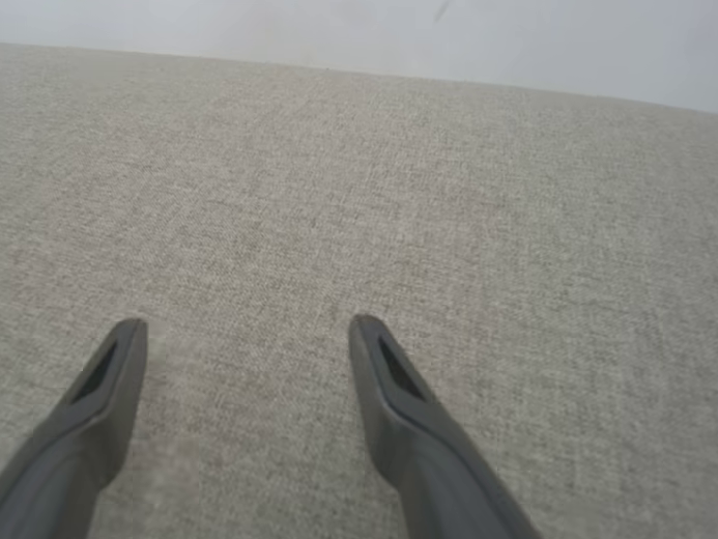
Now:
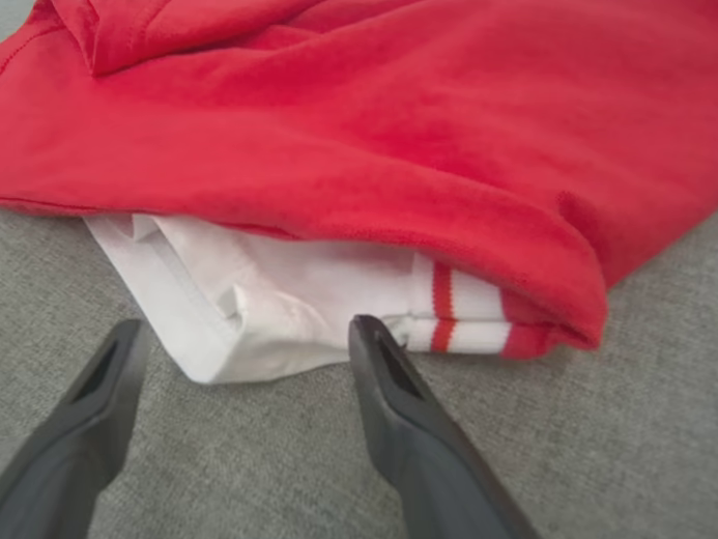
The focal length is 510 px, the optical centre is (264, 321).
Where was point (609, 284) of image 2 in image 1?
hidden
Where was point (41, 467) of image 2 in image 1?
on the gripper
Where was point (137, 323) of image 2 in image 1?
on the gripper
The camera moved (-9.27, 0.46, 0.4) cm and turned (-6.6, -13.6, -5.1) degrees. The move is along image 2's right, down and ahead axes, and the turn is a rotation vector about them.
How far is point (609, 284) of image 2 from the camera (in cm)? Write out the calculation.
Same point in image 1: hidden, so can't triangulate
Depth ≈ 11.7 cm
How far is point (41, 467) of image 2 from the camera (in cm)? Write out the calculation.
Same point in image 1: it moves with the camera, so can't triangulate
Depth ≈ 7.3 cm
